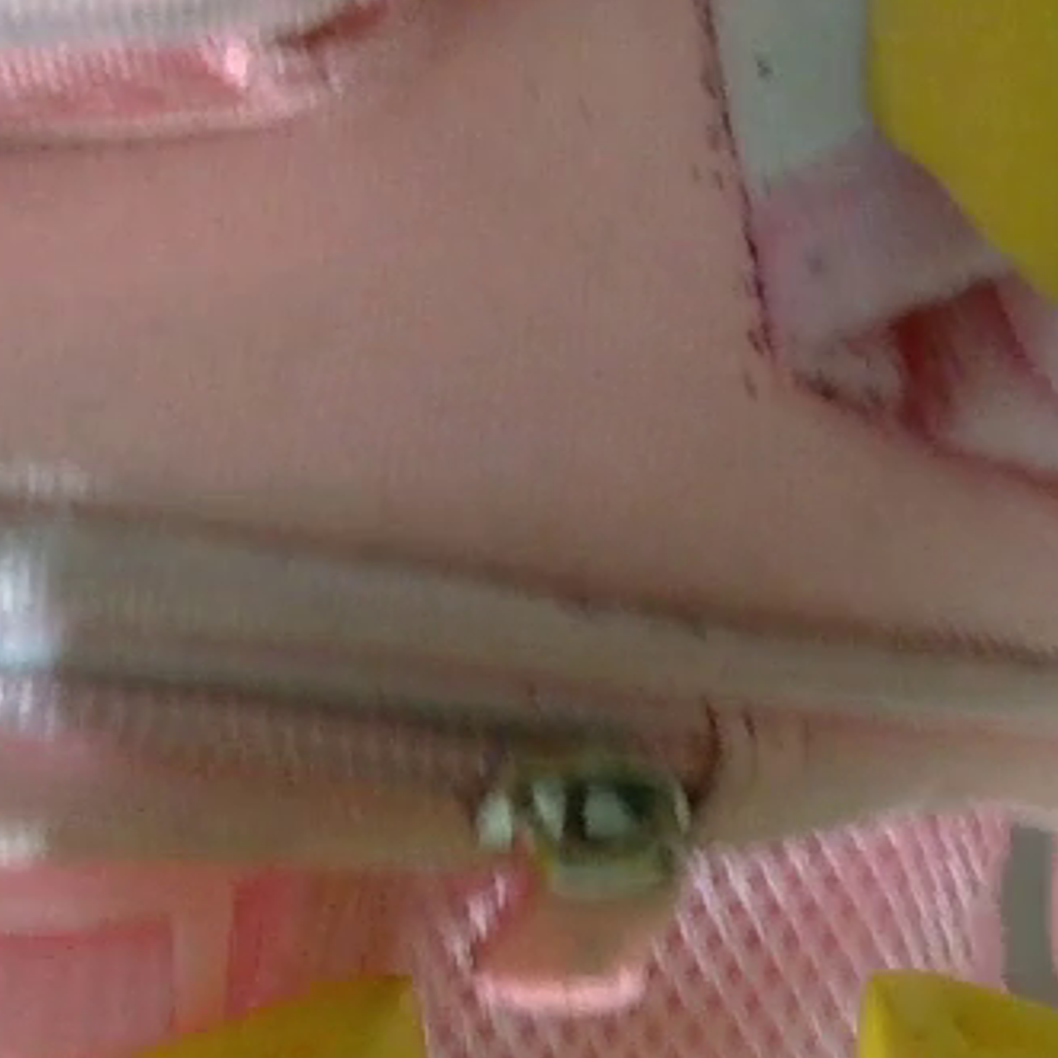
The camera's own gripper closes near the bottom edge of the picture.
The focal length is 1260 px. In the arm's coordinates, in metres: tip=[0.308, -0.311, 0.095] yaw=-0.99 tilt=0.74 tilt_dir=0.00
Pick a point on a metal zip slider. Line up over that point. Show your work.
Metal zip slider: at (596, 823)
Spot straight below the gripper: (630, 1034)
Error right in the image ≈ -0.013 m
Error up in the image ≈ 0.017 m
Image right, in the arm's axes = (cos(yaw), sin(yaw)) = (cos(-0.99), sin(-0.99)) = (0.549, -0.836)
Image up, in the arm's axes = (-sin(yaw), cos(yaw)) = (0.836, 0.549)
Move = error right × image right + error up × image up = -0.013 × (0.549, -0.836) + 0.017 × (0.836, 0.549) = (0.007, 0.020) m
Goal = tip + move = (0.308, -0.311) + (0.007, 0.020) = (0.315, -0.291) m
Length of the move = √(0.007² + 0.020²) = 0.021 m
Lined up before the move (within 0.02 m)? 0.021 ≥ 0.02, so no
